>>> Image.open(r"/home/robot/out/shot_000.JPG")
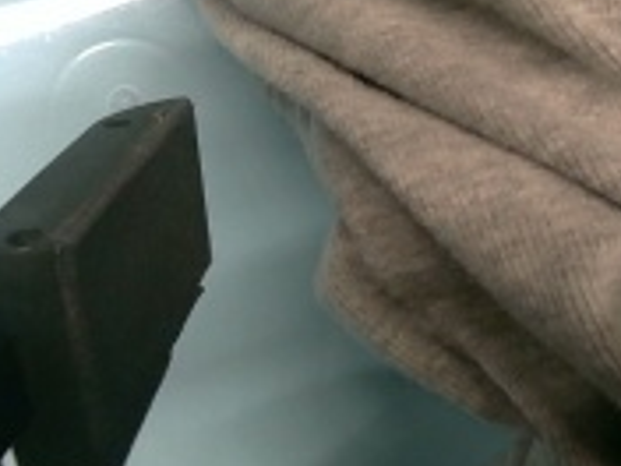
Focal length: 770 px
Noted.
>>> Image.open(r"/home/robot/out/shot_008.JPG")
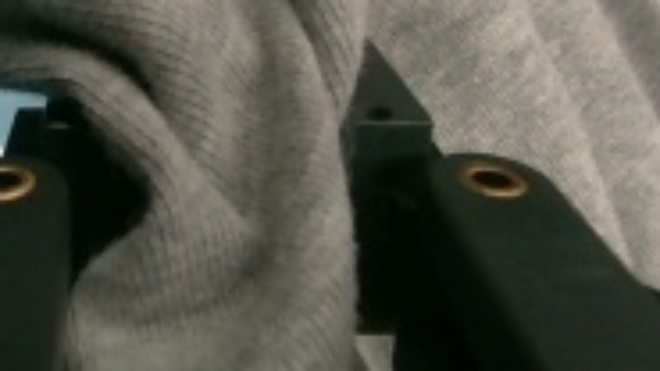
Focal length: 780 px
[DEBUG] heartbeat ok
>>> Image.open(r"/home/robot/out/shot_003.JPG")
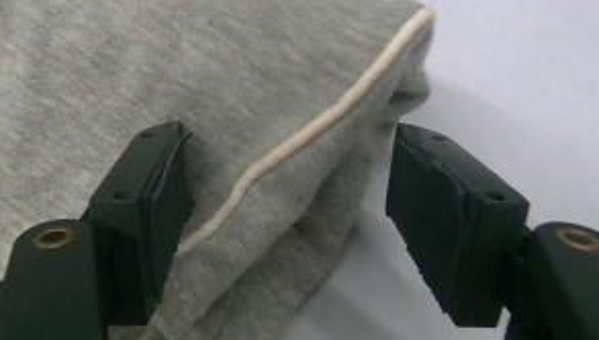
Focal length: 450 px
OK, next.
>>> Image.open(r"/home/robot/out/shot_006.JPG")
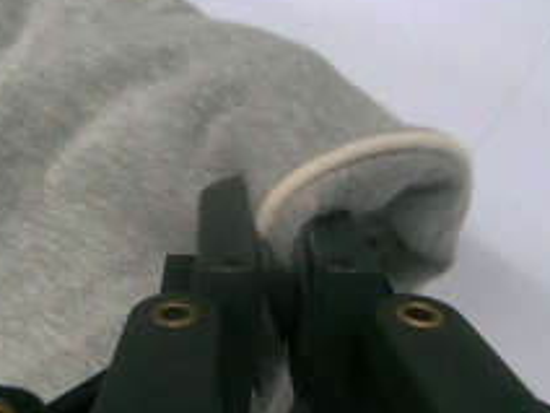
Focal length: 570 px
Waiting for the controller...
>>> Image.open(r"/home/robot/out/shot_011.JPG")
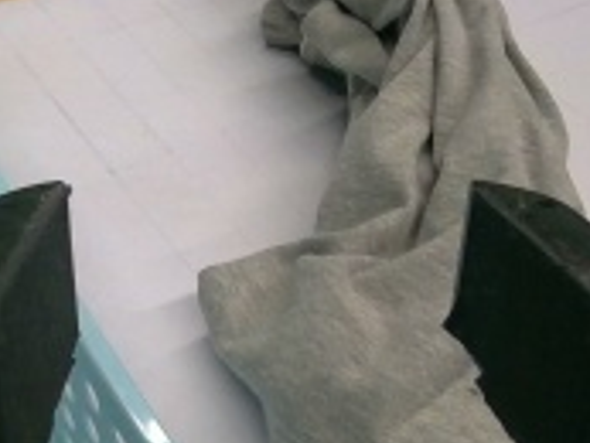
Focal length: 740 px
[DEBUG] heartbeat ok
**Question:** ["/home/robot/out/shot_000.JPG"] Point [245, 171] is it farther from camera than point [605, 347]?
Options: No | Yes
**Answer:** Yes

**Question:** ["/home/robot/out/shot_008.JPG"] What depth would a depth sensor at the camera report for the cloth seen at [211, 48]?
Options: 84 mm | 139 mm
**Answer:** 84 mm

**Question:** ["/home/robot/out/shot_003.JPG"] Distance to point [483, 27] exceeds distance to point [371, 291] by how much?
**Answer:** 30 mm

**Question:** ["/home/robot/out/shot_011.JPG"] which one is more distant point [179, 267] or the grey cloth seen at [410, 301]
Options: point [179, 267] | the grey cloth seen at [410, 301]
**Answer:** point [179, 267]

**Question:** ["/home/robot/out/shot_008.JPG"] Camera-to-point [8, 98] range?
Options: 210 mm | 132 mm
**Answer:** 210 mm

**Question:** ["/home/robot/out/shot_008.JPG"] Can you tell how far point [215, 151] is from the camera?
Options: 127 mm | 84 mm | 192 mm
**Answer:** 84 mm

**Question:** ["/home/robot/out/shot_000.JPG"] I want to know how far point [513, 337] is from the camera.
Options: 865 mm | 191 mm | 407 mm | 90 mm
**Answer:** 90 mm

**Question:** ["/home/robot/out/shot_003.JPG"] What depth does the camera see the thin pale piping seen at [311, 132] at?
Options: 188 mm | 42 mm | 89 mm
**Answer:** 89 mm

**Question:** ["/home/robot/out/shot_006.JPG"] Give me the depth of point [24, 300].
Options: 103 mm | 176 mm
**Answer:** 103 mm

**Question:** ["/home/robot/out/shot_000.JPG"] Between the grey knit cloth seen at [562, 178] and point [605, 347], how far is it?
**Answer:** 18 mm

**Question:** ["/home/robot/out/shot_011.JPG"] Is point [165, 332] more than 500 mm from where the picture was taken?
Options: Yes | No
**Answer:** No

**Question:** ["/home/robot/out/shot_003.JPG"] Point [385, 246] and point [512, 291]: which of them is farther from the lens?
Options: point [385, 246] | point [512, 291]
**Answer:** point [385, 246]

